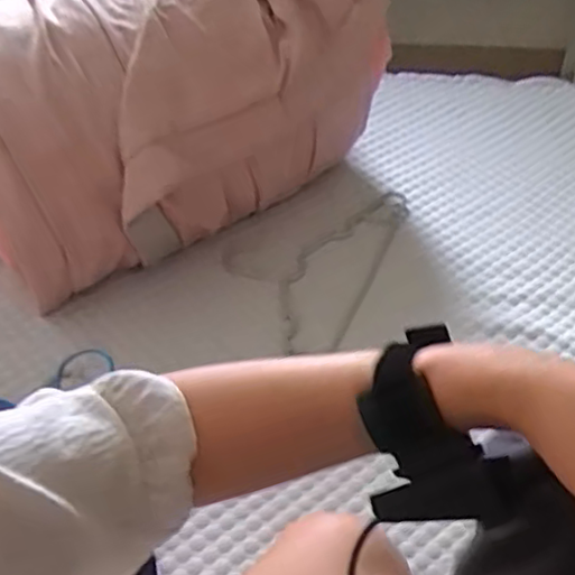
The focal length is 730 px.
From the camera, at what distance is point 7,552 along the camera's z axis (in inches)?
12.66

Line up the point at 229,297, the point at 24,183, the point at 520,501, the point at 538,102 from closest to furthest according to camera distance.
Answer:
the point at 520,501
the point at 24,183
the point at 229,297
the point at 538,102

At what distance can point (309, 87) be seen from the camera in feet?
3.208

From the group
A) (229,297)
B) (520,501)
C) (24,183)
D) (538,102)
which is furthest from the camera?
(538,102)

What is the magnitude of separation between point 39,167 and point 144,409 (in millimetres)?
560

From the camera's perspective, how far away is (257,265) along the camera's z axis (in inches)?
40.15

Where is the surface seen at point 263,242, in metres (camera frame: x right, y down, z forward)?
(-0.029, -0.058, 1.049)

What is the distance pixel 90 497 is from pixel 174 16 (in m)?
0.676

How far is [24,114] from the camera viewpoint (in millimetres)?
849

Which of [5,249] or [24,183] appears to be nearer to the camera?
[24,183]

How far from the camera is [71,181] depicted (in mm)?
858

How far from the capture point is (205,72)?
0.927m

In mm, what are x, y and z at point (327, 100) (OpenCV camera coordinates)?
(57, -240, 1010)

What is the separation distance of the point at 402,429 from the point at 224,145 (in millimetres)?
630

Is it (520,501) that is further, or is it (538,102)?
(538,102)

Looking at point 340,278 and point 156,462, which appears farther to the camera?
point 340,278

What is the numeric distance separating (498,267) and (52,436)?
72.4cm

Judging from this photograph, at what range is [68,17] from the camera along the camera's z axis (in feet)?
2.926

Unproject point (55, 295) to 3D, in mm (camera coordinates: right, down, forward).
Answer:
(-277, 15, 953)

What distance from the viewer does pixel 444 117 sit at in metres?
1.237

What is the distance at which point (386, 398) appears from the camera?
33.4cm

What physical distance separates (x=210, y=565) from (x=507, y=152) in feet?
2.569

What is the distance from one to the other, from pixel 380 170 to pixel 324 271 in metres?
0.245
